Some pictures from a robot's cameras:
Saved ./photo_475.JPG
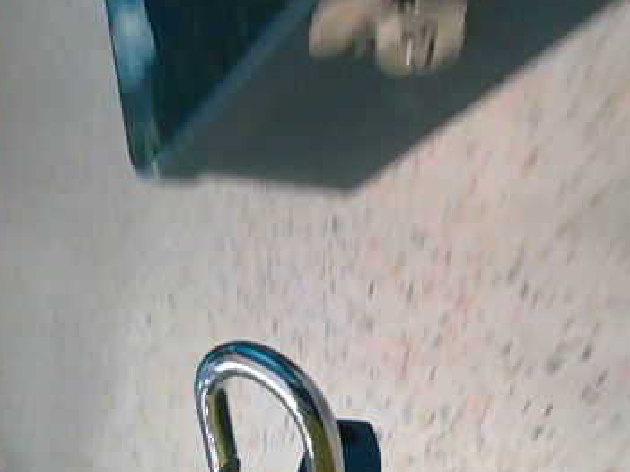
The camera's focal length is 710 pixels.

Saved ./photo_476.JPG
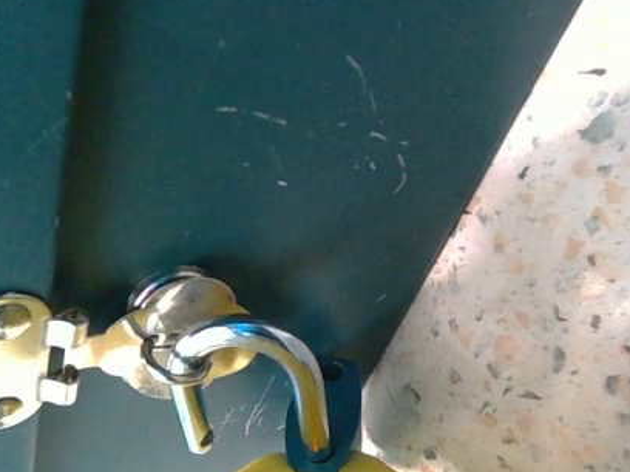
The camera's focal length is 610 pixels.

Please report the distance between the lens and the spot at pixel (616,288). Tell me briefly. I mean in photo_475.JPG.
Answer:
Maybe 6.5 in.
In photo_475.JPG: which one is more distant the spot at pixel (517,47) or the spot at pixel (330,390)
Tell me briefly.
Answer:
The spot at pixel (330,390) is more distant.
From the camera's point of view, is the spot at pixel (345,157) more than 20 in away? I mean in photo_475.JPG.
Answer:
No
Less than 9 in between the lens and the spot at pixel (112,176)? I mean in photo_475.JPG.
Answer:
No
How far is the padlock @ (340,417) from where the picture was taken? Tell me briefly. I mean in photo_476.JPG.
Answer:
Depth: 3.5 in.
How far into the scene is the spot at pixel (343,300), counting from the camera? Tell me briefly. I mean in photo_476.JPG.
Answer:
About 3.7 in from the camera.
